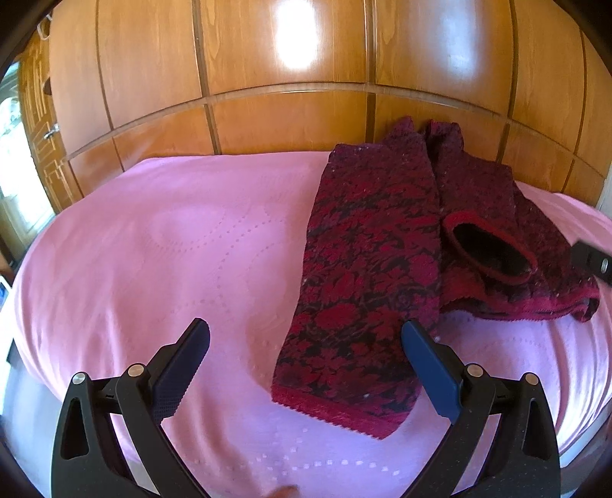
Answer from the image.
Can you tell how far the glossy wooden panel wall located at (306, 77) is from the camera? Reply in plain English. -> That's 0.433 metres.
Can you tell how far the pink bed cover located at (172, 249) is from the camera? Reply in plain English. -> That's 0.252 metres.
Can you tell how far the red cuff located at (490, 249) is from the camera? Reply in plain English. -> That's 0.144 metres.
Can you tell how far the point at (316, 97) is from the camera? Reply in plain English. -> That's 0.467 metres.
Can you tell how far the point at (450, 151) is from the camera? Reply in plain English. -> That's 0.364 metres.
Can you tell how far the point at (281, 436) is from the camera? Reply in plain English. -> That's 0.117 metres.
